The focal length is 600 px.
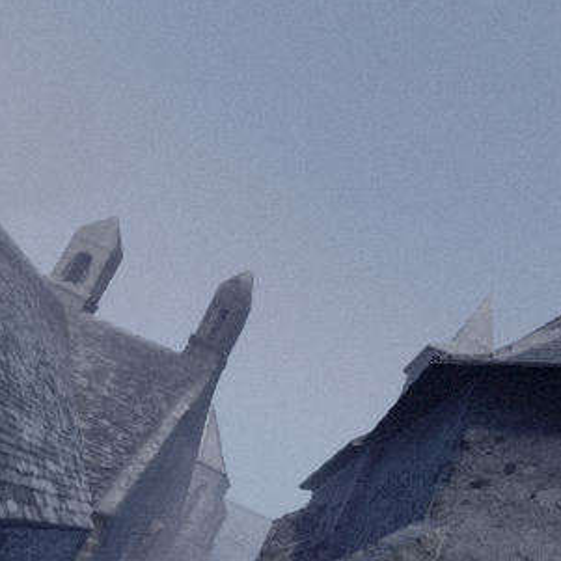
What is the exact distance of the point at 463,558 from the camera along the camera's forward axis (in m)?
6.61

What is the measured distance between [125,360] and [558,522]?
16.5m

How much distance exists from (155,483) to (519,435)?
13490 millimetres

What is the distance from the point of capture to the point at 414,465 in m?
9.39

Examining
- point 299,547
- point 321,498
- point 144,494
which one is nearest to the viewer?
point 299,547

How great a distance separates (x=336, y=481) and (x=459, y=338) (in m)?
14.1

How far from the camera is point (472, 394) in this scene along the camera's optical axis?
8.03m

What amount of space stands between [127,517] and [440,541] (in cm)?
1105

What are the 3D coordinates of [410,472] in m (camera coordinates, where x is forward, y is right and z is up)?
(9.40, 2.15, -3.21)

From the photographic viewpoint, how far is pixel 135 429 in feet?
56.1

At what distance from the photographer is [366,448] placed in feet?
44.8

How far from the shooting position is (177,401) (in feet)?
62.2

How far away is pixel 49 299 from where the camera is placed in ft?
66.4

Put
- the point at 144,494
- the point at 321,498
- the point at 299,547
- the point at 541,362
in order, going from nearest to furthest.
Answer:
1. the point at 541,362
2. the point at 299,547
3. the point at 144,494
4. the point at 321,498

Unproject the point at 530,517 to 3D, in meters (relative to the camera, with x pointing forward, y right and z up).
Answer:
(6.39, 2.85, -2.71)

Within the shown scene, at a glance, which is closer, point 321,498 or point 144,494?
point 144,494

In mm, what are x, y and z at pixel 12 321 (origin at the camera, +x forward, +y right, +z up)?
(13949, -6253, -1076)

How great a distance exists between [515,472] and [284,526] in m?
11.3

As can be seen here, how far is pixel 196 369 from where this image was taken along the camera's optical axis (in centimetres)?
2085

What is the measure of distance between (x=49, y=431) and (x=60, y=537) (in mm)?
2415

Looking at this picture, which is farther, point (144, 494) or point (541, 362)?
point (144, 494)

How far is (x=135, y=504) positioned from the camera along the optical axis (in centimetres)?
1563
